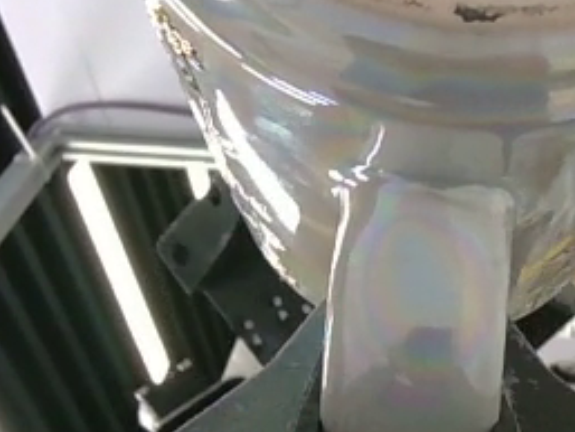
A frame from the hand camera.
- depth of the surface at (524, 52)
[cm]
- ~8.5cm
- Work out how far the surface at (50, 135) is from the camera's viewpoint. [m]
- ~1.103m
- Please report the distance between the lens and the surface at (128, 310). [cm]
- ~370.9cm
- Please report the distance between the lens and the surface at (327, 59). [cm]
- ~8.9cm
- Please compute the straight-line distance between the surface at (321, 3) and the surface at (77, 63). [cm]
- ~100.6cm
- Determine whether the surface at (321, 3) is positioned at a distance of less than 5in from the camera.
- yep
